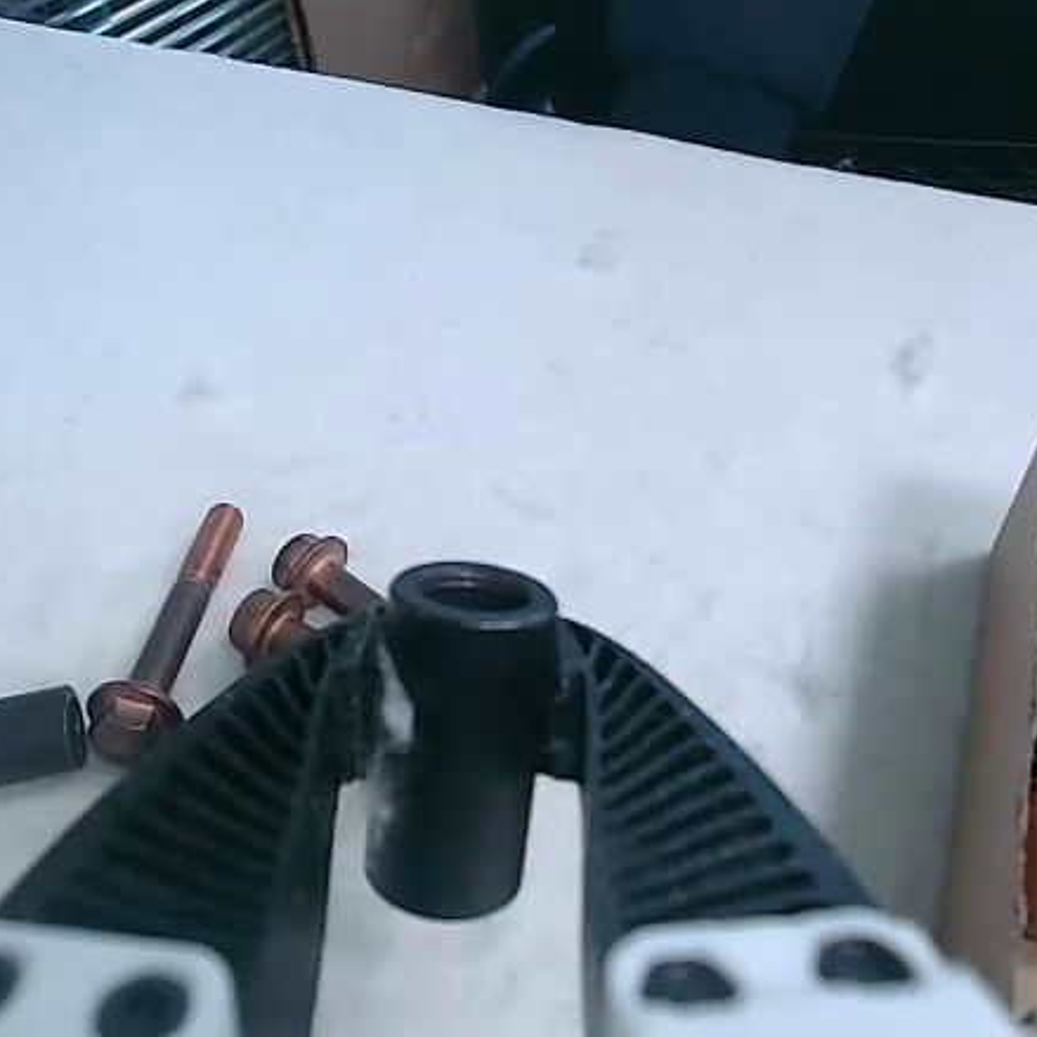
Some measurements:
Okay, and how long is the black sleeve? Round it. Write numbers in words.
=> four centimetres
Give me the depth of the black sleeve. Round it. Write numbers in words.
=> twelve centimetres
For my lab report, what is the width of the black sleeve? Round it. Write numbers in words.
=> two centimetres
